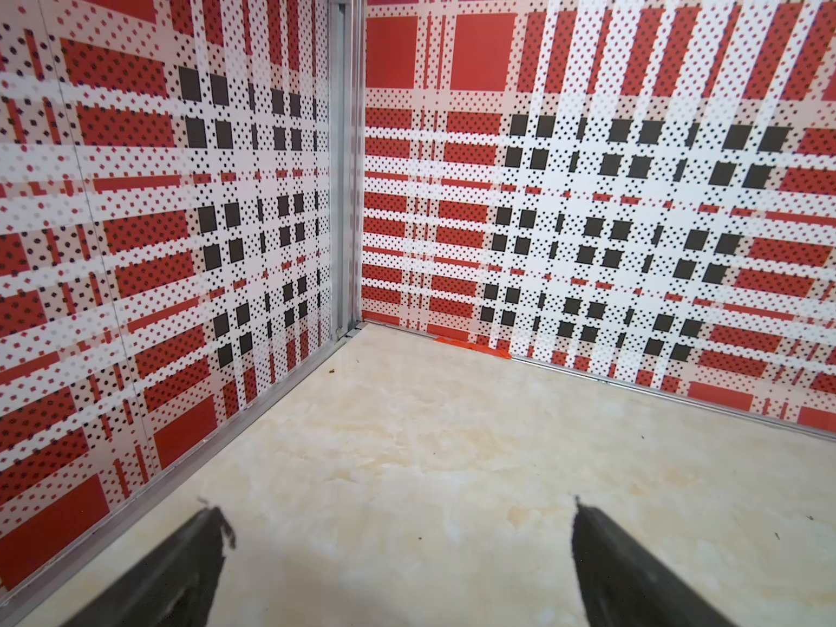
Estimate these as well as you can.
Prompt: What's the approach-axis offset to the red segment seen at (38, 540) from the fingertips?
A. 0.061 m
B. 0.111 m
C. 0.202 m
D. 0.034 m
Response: B

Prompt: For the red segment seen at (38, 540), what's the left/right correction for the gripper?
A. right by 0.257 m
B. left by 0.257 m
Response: B

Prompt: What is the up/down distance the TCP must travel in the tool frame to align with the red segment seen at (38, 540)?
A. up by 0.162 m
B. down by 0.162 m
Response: B

